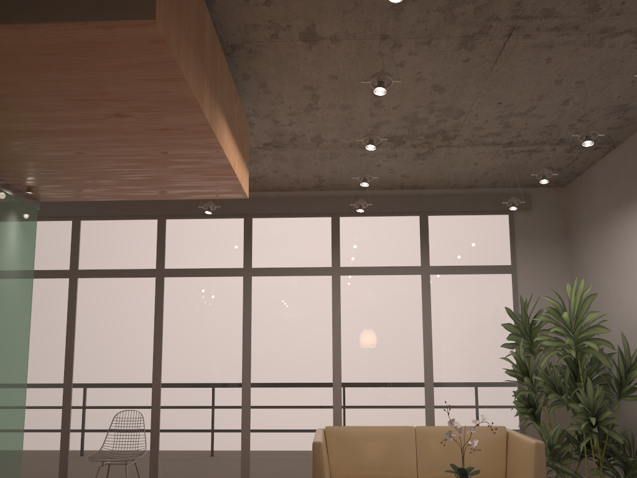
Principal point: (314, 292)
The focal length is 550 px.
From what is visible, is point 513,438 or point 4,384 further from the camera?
point 513,438

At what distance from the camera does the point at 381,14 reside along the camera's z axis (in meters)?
3.18

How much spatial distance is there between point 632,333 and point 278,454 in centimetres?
372

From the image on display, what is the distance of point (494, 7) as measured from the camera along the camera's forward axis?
313 centimetres

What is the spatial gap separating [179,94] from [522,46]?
90.1 inches

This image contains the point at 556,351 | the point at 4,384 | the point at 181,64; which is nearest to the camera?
the point at 181,64

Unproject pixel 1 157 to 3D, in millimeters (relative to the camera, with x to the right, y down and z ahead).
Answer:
(-1868, -803, 3278)

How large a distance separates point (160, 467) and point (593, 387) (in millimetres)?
4479

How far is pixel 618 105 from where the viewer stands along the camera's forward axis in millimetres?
4321

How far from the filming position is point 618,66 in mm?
3759

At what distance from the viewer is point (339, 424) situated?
607cm

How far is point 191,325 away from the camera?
6.28 meters

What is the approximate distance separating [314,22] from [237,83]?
0.90 meters

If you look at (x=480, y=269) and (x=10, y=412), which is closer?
(x=10, y=412)

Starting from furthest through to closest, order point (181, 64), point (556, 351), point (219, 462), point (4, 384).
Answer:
point (219, 462) → point (556, 351) → point (4, 384) → point (181, 64)

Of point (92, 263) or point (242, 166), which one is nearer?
point (242, 166)

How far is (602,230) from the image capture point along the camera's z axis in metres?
5.45

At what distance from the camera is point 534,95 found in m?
4.16

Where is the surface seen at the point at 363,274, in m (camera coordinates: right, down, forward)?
(0.56, -0.20, 6.28)

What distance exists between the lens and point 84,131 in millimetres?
2914

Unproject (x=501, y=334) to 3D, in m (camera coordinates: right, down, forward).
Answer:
(2.09, 0.47, 6.14)

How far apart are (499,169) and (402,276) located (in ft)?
5.03

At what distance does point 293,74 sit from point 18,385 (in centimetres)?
292
